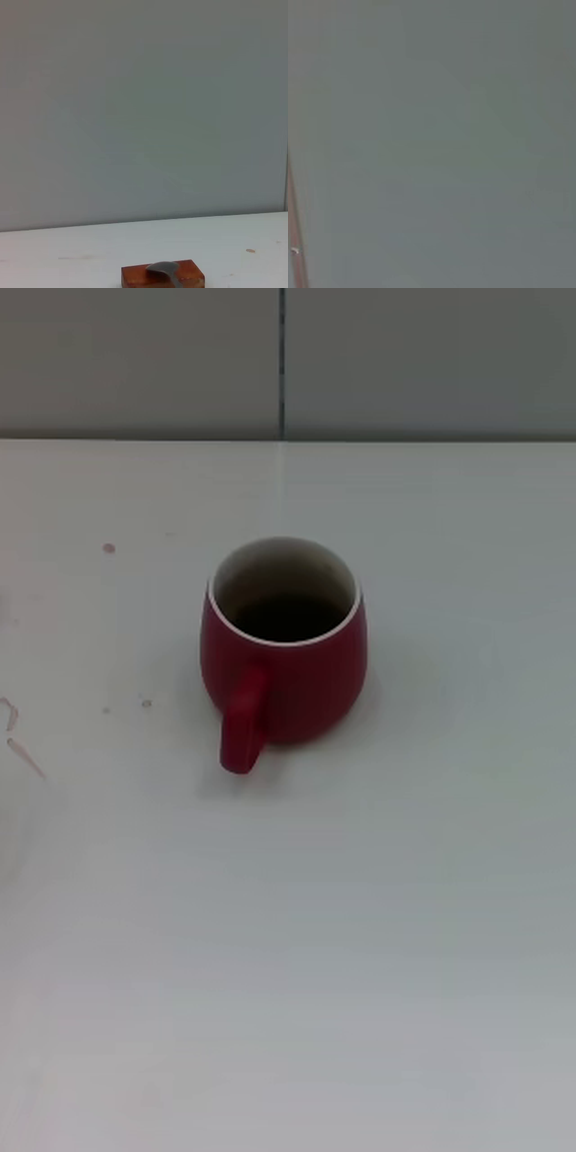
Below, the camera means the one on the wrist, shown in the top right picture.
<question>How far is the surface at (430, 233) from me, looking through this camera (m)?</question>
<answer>0.483 m</answer>
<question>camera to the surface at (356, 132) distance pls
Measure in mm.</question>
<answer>480 mm</answer>
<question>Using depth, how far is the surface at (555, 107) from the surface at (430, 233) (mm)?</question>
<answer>111 mm</answer>
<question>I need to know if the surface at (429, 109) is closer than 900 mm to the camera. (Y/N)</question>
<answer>Y</answer>
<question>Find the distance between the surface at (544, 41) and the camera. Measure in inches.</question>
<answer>20.9 in</answer>
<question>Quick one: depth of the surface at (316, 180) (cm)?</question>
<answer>46.8 cm</answer>
